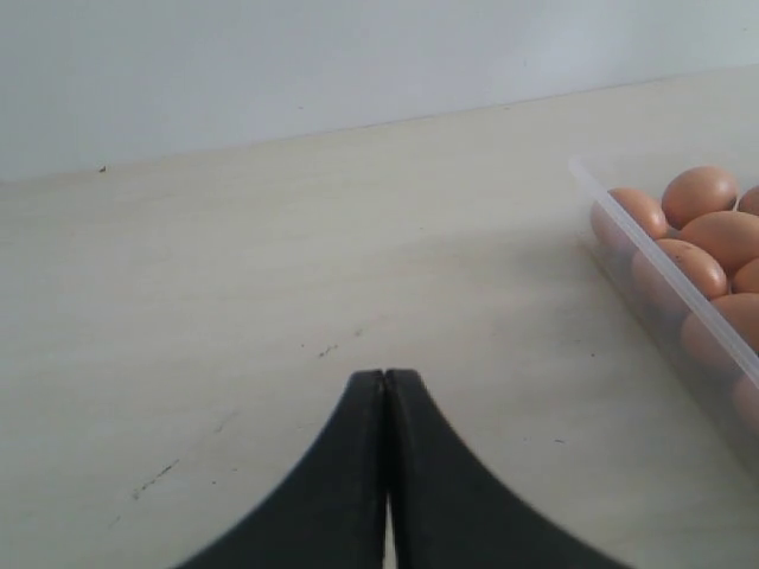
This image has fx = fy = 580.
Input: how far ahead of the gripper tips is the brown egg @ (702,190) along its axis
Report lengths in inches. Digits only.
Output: 10.6
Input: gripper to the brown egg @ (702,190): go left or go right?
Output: right
